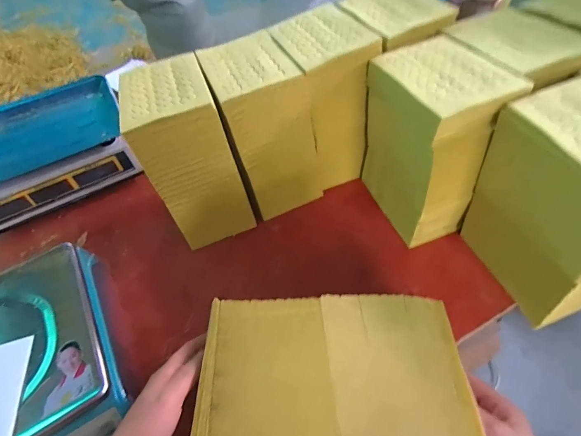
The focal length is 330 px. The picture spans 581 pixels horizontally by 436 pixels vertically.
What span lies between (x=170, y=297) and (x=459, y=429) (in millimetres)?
392

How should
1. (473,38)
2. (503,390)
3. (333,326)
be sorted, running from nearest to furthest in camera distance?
(333,326) → (473,38) → (503,390)

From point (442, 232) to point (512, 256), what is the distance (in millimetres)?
104

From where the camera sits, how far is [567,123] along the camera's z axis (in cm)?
32.9

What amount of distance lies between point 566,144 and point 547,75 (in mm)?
105

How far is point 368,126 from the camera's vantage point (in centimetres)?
51.7

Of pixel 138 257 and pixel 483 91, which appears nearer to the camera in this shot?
pixel 483 91

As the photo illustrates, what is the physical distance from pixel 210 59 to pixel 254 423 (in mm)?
484

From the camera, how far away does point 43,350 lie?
36.9cm

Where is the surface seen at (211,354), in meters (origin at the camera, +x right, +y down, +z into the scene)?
(-0.082, 0.143, 0.340)

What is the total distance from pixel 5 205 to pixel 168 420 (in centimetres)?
50.7

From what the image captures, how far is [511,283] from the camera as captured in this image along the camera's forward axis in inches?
17.35

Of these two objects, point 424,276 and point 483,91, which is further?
point 424,276

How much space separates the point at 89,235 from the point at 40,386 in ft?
1.011

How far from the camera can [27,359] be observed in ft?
1.197

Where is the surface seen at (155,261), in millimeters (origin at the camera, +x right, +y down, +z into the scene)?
(-222, 71, 533)

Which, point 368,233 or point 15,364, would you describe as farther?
point 368,233

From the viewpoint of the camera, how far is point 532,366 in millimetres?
1133

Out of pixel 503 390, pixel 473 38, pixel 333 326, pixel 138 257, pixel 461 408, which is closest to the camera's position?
pixel 461 408

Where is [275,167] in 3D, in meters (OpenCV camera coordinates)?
(-0.026, -0.085, 0.549)

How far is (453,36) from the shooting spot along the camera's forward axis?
45.5 centimetres

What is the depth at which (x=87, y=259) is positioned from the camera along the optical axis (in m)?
0.469

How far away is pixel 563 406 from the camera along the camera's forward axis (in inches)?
42.51
